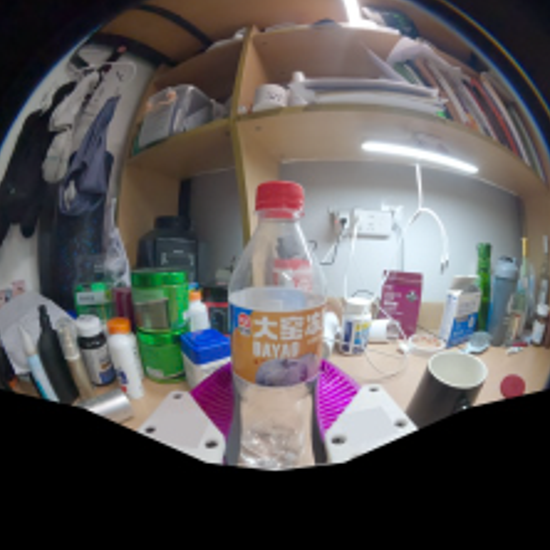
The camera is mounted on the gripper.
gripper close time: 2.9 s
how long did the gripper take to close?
2.9 s
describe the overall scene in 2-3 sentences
It's a wide-angle view of a desk crowded with bottles, green containers, boxes and a dark mug. Wooden shelves above hold papers and other items, with a light bar mounted underneath. Clothes hang on the left side.
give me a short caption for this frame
Plastic bottle at a cluttered desk
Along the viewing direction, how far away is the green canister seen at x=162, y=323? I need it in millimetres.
278
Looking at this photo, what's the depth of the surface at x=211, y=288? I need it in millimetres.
428
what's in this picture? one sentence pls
A fisheye view of a cluttered desk under wooden shelves, with a red-capped clear plastic bottle front and center.
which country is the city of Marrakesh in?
Marrakesh is in Morocco.
